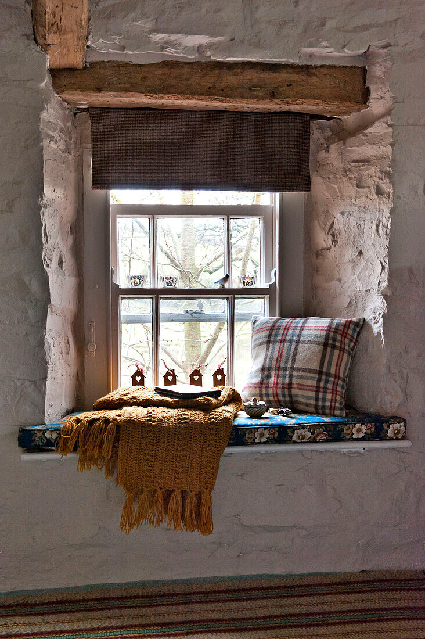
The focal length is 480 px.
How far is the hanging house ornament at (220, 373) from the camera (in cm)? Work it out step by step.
Opposite edges: (224, 358), (223, 385)
True size ~ 15.1 cm
Size in pixels = sqrt((224 - 223)**2 + (385 - 358)**2) = 27 px
Depth = focal length * true size / size in pixels = 480 * 15.1 / 27 = 268.4 cm
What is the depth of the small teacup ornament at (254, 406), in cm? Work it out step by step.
Opposite edges: (246, 413), (265, 402)
True size ~ 10.1 cm
Size in pixels = sqrt((265 - 246)**2 + (413 - 402)**2) = 22 px
Depth = focal length * true size / size in pixels = 480 * 10.1 / 22 = 220.4 cm
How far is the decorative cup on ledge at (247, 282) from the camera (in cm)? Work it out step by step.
Opposite edges: (238, 280), (256, 280)
True size ~ 10.3 cm
Size in pixels = 256 - 238 = 18 px
Depth = focal length * true size / size in pixels = 480 * 10.3 / 18 = 274.7 cm
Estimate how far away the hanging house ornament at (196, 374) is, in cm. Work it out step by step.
Opposite edges: (198, 365), (201, 386)
True size ~ 11.3 cm
Size in pixels = sqrt((201 - 198)**2 + (386 - 365)**2) = 21 px
Depth = focal length * true size / size in pixels = 480 * 11.3 / 21 = 258.3 cm
